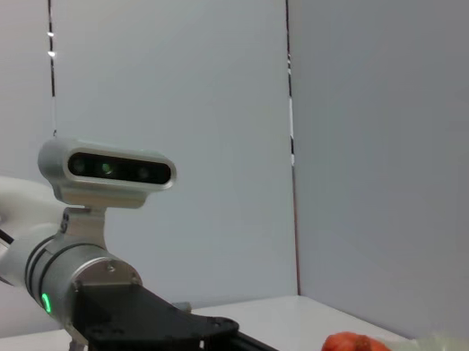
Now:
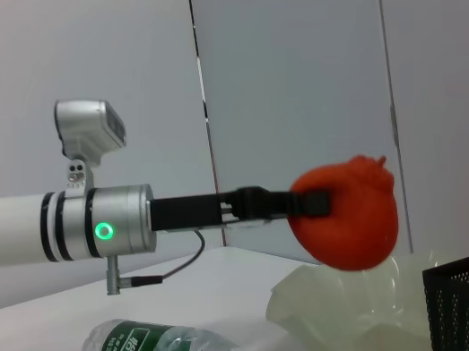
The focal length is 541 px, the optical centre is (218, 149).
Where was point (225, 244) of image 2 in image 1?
[299, 292]
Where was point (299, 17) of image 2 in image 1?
[400, 75]
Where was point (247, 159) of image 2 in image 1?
[330, 210]
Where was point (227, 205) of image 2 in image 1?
moved
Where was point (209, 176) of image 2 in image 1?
[289, 221]
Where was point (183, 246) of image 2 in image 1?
[255, 289]
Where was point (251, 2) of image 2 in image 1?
[350, 54]
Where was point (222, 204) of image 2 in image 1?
moved
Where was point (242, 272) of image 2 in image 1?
[313, 328]
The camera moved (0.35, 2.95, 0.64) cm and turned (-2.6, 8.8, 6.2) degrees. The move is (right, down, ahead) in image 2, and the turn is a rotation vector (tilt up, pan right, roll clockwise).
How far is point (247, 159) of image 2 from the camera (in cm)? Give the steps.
Match in image 1: (330, 210)
Lens distortion: small
With the camera's turn undone = (330, 210) rotated by (2.6, -8.8, -6.2) degrees = (250, 177)
Parallax in y = 177 - 159 = 18 px
Pixels from centre = 177 - 149 = 28 px
Depth = (focal length · move down - pixels from centre · move ahead) / parallax = (541 · 2.95 - 28 · 0.64) / 18 = (1595.95 - 17.92) / 18 = 1578.03 / 18 = 87.7 cm
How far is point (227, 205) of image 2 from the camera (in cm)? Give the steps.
Match in image 1: it moved, so can't triangulate
Estimated depth ≈ 43.7 cm
